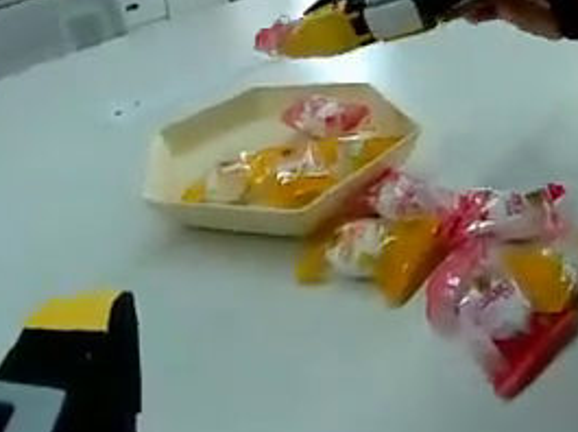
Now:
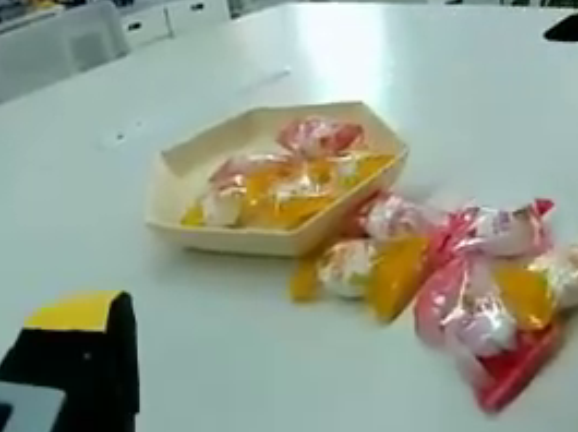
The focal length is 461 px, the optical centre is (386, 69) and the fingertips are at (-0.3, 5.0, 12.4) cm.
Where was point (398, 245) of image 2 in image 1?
[408, 225]
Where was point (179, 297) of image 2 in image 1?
[182, 276]
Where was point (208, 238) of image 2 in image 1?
[210, 215]
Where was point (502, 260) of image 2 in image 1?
[515, 244]
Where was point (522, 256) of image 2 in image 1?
[535, 240]
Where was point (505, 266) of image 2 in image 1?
[518, 250]
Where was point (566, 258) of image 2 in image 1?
out of view
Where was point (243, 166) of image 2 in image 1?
[246, 144]
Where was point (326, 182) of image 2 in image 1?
[332, 161]
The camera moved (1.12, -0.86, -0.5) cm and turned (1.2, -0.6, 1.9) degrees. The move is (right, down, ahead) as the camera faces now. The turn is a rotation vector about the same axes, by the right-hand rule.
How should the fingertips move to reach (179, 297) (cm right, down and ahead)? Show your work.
Match in image 1: (182, 276)
Lens distortion: too large to triangulate
Estimated depth ≈ 24.1 cm
Right of the camera ≈ -12.9 cm
Down from the camera ≈ 14.2 cm
From the fingertips = (right, down, depth) − fingertips = (-12.9, 14.2, 24.1) − (-0.3, 5.0, 12.4) = (-12.6, 9.2, 11.7) cm
Between the fingers? no
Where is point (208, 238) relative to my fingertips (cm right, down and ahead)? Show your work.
Match in image 1: (210, 215)
Lens distortion: too large to triangulate
Estimated depth ≈ 26.0 cm
Right of the camera ≈ -11.2 cm
Down from the camera ≈ 10.6 cm
From the fingertips = (right, down, depth) − fingertips = (-11.2, 10.6, 26.0) − (-0.3, 5.0, 12.4) = (-10.9, 5.6, 13.6) cm
Between the fingers? no
